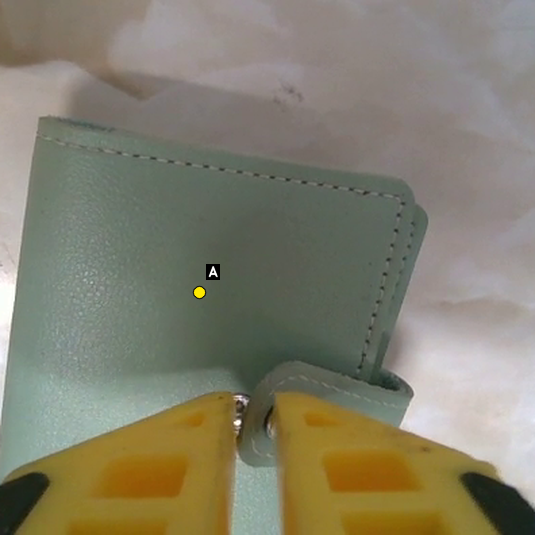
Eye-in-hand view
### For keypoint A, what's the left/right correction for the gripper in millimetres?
left 11

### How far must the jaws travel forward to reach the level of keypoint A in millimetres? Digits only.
15

